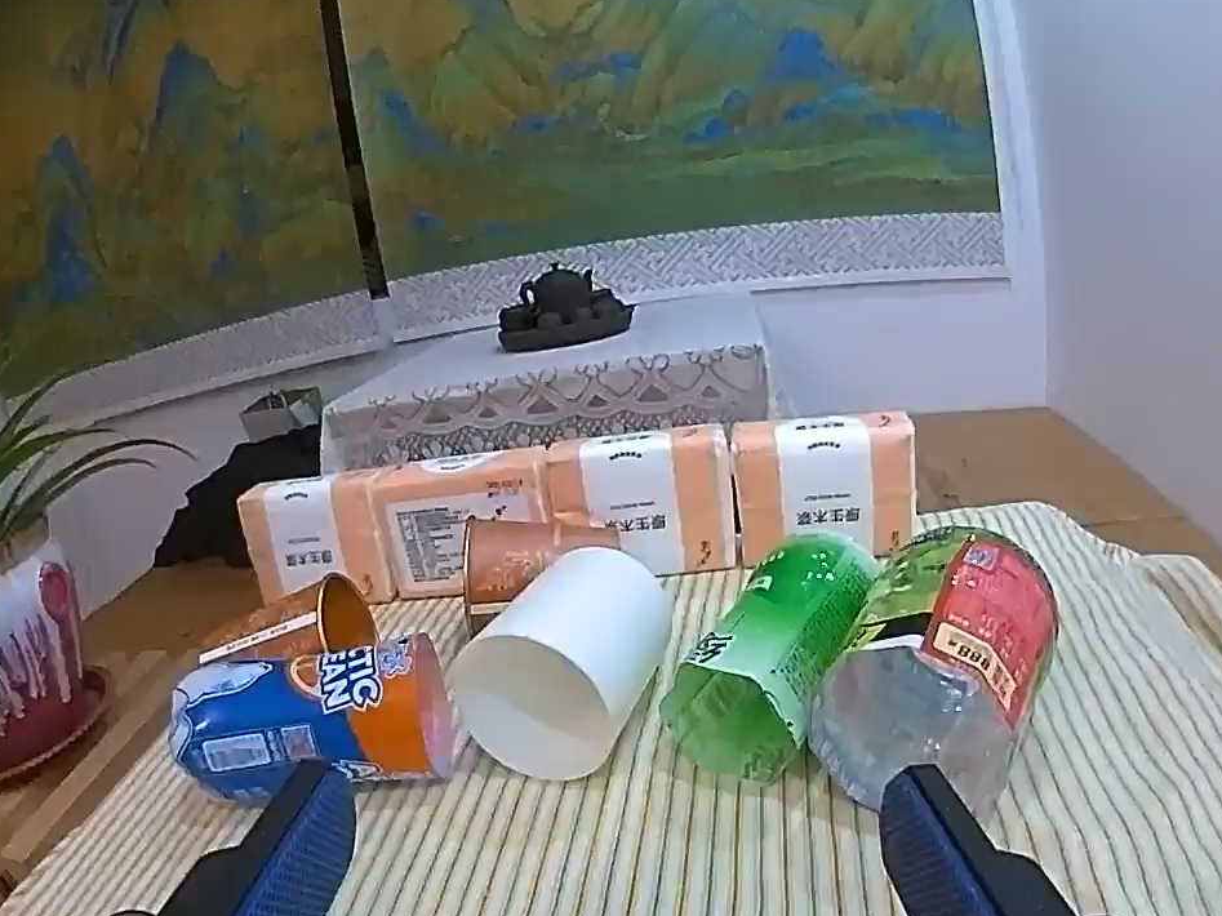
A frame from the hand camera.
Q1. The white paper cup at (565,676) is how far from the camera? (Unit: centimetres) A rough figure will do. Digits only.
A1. 31

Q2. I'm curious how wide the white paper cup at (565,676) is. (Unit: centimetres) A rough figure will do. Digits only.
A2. 7

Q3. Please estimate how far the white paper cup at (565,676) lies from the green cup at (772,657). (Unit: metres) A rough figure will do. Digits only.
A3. 0.08

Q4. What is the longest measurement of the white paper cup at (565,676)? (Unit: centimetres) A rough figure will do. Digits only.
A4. 11

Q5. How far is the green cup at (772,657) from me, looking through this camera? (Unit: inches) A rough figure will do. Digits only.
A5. 12

